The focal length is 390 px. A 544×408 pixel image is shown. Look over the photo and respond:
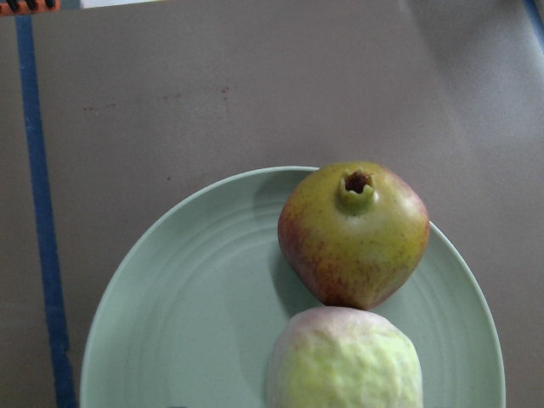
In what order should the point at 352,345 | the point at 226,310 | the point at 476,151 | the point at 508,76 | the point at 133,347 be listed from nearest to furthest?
1. the point at 352,345
2. the point at 133,347
3. the point at 226,310
4. the point at 476,151
5. the point at 508,76

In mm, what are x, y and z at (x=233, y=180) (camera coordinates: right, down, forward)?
(-23, -13, 230)

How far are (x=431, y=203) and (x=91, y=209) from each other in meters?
0.227

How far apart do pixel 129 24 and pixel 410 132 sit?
21.8 cm

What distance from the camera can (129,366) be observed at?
0.208 metres

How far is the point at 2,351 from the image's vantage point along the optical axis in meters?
0.216

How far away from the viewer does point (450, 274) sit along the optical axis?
0.786 feet

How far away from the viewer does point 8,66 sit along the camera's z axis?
261 mm

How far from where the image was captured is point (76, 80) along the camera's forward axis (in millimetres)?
265

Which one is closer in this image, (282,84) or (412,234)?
(412,234)

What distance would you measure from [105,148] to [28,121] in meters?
0.052

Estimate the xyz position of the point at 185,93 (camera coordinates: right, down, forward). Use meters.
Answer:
(-0.061, -0.076, 0.274)

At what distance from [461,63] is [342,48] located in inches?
3.89

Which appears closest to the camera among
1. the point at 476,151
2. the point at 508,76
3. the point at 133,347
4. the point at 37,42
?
the point at 133,347

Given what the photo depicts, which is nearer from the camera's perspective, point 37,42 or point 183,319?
point 183,319

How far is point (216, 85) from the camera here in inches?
10.98

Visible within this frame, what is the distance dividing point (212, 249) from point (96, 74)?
5.80 inches

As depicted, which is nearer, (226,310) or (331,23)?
(226,310)

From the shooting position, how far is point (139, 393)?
208mm

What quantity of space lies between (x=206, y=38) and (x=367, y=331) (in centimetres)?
23.0

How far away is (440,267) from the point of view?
0.241 metres

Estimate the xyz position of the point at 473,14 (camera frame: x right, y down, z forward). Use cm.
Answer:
(16.9, -15.9, 33.1)

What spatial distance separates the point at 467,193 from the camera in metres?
0.284
